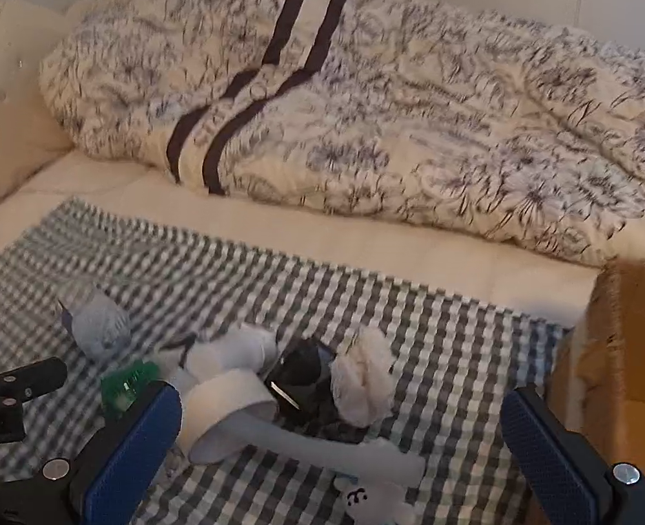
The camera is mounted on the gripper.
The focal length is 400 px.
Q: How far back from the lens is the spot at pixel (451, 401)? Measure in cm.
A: Somewhere near 31.2 cm.
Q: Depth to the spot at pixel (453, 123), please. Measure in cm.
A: The spot at pixel (453, 123) sits about 56.5 cm away.
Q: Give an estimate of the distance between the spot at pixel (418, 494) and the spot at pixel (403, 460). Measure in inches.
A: About 1.8 in.
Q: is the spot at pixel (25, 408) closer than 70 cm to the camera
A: Yes.
